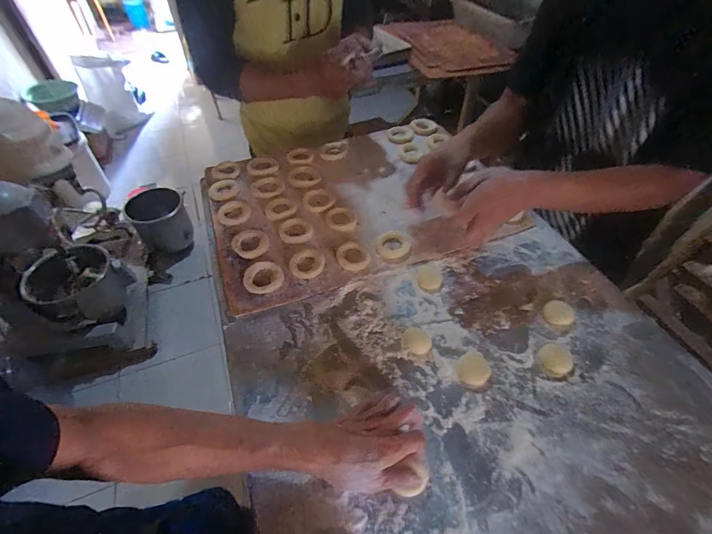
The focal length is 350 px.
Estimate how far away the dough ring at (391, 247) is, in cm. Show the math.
Endpoints: (374, 245), (411, 245)
True size: about 6.7 cm
Size in pixels = 411 - 374 = 37 px
Distance = focal length * true size / size in pixels = 350 * 6.7 / 37 = 63.4 cm
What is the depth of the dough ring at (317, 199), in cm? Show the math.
Endpoints: (302, 200), (336, 200)
True size: about 6.7 cm
Size in pixels = 336 - 302 = 34 px
Distance = focal length * true size / size in pixels = 350 * 6.7 / 34 = 69.0 cm
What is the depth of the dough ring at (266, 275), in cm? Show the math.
Endpoints: (242, 278), (284, 278)
True size: about 6.9 cm
Size in pixels = 284 - 242 = 42 px
Distance = focal length * true size / size in pixels = 350 * 6.9 / 42 = 57.5 cm
